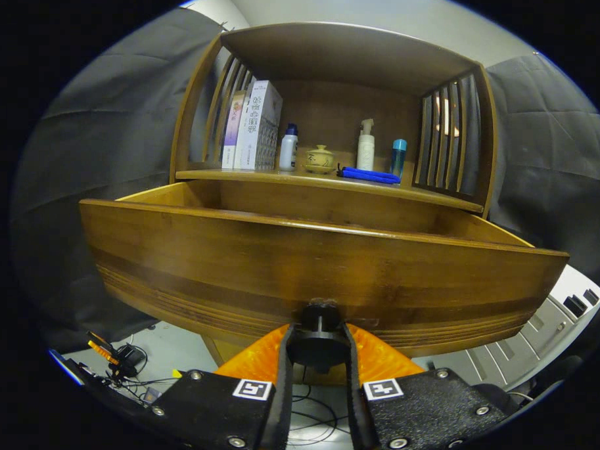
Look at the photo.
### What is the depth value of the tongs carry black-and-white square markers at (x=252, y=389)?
around 6 cm

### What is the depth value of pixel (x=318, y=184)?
around 30 cm

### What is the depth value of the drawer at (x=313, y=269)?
around 13 cm

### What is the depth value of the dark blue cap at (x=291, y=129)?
around 47 cm

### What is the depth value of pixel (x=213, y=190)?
around 41 cm

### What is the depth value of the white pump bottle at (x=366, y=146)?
around 50 cm

